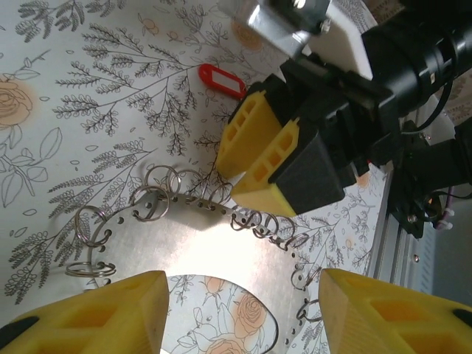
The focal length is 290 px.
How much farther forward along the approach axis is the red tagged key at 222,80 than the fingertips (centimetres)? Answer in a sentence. For the fingertips to be even with the red tagged key at 222,80, the arm must advance 19.1 centimetres.
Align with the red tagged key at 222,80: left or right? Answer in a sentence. Relative to the end effector, the red tagged key at 222,80 falls on the left.
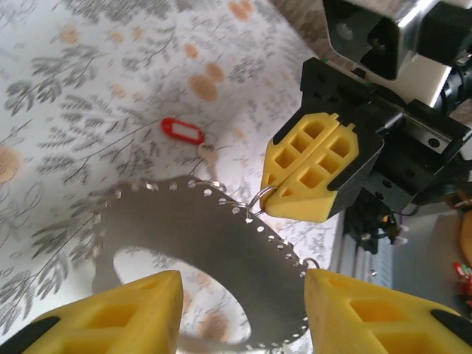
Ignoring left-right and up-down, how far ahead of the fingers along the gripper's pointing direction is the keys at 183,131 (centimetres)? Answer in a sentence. Only counting the approach direction, the keys at 183,131 are forward of the fingertip plane by 21.5 centimetres.
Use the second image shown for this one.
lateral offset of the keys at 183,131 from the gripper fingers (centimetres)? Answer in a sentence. In the left-right direction, the keys at 183,131 are displaced from the claw by 5.9 centimetres left.
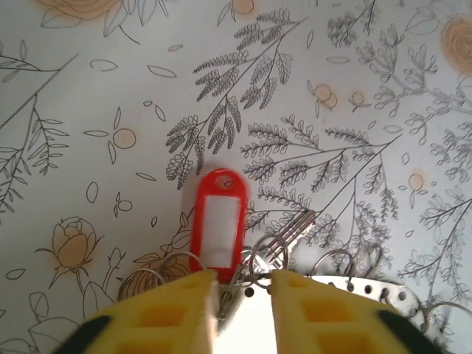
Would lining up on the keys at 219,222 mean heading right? No.
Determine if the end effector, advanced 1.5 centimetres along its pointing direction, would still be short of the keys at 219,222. Yes.
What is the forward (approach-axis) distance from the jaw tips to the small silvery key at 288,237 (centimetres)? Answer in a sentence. To be level with the small silvery key at 288,237, the gripper must still advance 3.9 centimetres.
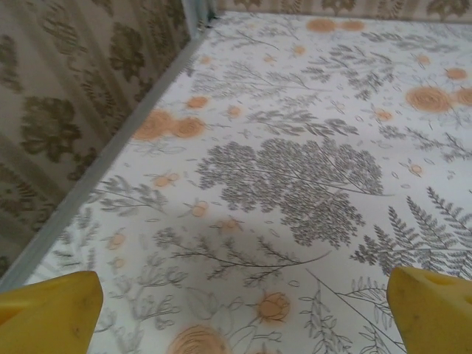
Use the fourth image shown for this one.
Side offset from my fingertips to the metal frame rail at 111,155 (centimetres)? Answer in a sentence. Laterally, the metal frame rail at 111,155 lies away from the gripper tips by 12.8 centimetres left.
